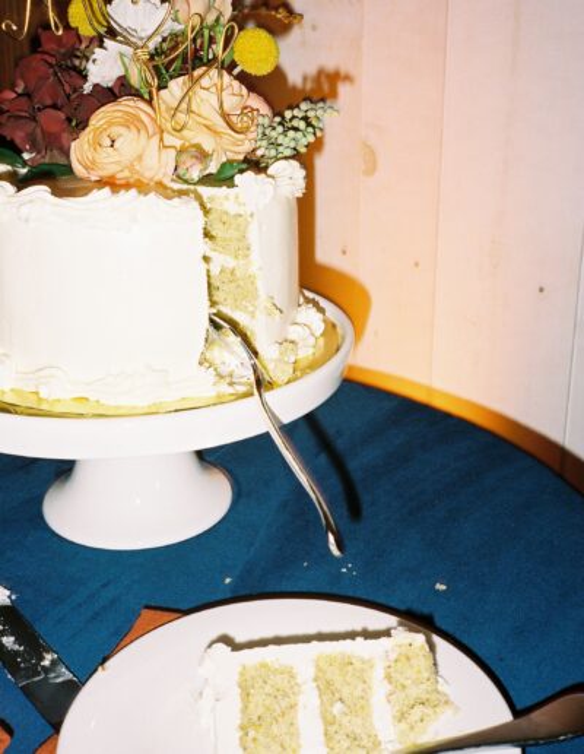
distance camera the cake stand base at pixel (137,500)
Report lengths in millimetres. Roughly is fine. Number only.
893
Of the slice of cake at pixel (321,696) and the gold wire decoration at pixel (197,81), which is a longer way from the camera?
gold wire decoration
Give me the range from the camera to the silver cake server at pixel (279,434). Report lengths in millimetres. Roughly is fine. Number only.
786
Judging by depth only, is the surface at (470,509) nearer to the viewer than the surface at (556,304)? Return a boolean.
True
